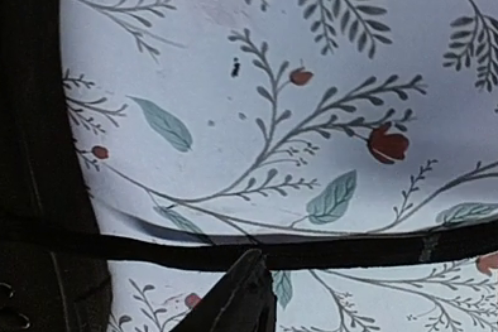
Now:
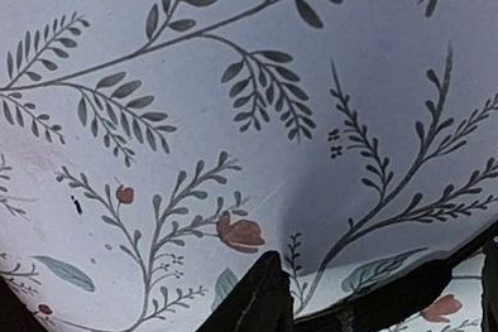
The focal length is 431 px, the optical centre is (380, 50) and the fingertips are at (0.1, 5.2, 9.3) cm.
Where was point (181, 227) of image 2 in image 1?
[337, 122]
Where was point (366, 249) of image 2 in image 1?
[473, 190]
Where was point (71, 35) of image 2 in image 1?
out of view
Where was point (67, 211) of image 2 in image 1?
[218, 69]
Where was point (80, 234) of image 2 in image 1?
[216, 94]
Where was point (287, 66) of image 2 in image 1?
out of view
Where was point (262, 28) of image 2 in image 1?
out of view
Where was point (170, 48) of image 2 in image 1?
out of view
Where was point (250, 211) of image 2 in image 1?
[410, 129]
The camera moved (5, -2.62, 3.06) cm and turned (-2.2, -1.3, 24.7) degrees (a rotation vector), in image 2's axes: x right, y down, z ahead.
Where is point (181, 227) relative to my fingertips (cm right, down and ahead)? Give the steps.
Same point in image 1: (337, 122)
Lens distortion: too large to triangulate
Depth ~ 9.6 cm
Right of the camera ~ -5.1 cm
Down from the camera ~ 4.5 cm
From the fingertips = (right, down, depth) - fingertips = (-5.1, 4.5, 9.6) - (0.1, 5.2, 9.3) = (-5.2, -0.7, 0.3) cm
Would closing now pinch that exact spot? no
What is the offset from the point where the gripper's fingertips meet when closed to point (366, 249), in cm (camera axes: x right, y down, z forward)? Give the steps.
Same point in image 1: (473, 190)
Lens distortion: large, but it has little effect on this depth
Corrected for the turn = (473, 190) rotated by (2.2, 1.3, -24.7) degrees = (529, 120)
Parallax in x = 529 - 366 = 163 px
Pixels from centre = 529 - 380 = 149 px
Depth = (focal length * move right - pixels from centre * move ahead) / parallax = (431 * 5 - 149 * 3.06) / 163 = (2155 - 455.94) / 163 = 1699.06 / 163 = 10.4 cm
Right of the camera ~ -0.4 cm
Down from the camera ~ 5.2 cm
From the fingertips = (right, down, depth) - fingertips = (-0.4, 5.2, 10.4) - (0.1, 5.2, 9.3) = (-0.5, 0.0, 1.1) cm
Would closing now pinch that exact spot? maybe
